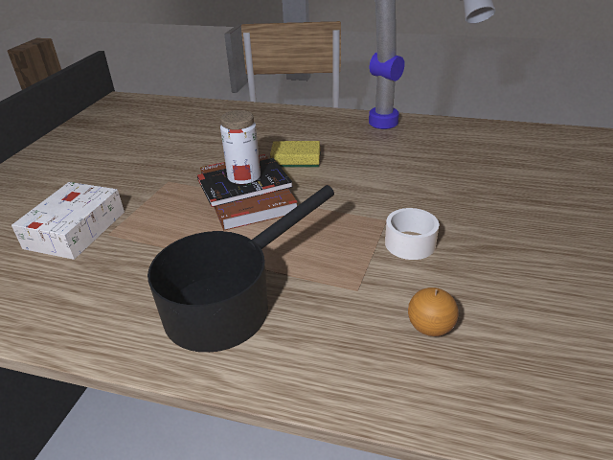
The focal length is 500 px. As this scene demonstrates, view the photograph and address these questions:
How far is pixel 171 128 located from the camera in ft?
4.433

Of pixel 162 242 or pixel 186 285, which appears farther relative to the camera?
pixel 162 242

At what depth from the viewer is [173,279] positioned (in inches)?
31.63

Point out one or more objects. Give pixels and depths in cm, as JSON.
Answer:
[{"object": "jar", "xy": [240, 147], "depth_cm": 96.6}, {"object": "box", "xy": [69, 219], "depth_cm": 91.0}, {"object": "book", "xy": [234, 192], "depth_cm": 100.0}]

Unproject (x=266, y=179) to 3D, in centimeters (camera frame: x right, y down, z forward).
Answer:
(-8.2, -10.4, 103.6)

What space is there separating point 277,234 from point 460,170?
0.531 meters

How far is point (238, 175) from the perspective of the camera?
3.292 ft

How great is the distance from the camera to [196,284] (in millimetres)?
837

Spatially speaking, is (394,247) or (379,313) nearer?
(379,313)

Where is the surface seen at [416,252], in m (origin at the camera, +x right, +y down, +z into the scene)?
(0.190, 0.039, 0.866)

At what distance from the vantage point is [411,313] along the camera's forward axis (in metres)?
0.718

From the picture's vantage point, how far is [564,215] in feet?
3.179

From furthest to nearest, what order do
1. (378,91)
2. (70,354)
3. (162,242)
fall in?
(378,91) → (162,242) → (70,354)

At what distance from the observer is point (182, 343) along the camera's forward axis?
72.4 cm

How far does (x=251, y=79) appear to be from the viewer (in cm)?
222.1

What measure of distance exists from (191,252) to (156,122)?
0.711m

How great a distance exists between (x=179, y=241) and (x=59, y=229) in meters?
0.259

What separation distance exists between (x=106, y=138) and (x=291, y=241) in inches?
26.91
